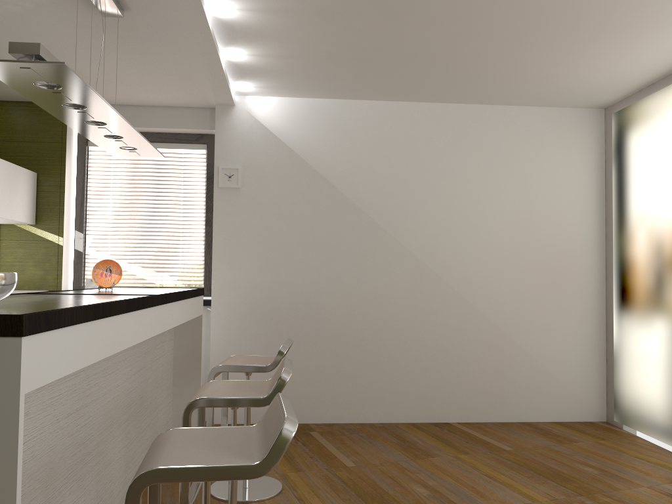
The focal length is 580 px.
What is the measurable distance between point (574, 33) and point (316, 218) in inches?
93.5

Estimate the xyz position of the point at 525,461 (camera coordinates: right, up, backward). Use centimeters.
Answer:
(128, -142, -393)

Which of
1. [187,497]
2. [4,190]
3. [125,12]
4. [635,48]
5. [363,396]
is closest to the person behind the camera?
[187,497]

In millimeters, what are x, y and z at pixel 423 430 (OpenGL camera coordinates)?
(708, -1440, -4703)

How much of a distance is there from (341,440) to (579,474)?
165 cm

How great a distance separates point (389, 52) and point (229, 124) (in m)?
1.62

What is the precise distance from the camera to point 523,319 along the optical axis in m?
5.04

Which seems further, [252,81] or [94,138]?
[252,81]

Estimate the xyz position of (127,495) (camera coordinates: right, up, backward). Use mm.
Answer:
(-527, -617, -1473)

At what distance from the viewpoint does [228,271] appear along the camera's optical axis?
191 inches

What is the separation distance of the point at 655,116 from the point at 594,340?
1.93 meters

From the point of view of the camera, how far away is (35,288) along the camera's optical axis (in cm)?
484

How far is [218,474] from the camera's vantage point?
4.96ft

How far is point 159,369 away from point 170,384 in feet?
1.36

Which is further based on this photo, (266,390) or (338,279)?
(338,279)

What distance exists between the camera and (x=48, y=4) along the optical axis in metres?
3.11

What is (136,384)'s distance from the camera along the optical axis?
3.26 m

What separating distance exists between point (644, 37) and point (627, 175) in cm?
141

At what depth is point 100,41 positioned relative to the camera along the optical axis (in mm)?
3591

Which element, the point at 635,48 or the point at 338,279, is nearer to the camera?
the point at 635,48

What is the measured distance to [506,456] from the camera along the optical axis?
13.3ft

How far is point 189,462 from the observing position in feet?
5.04

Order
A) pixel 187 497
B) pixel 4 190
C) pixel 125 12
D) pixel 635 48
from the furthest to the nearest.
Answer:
pixel 4 190
pixel 635 48
pixel 125 12
pixel 187 497
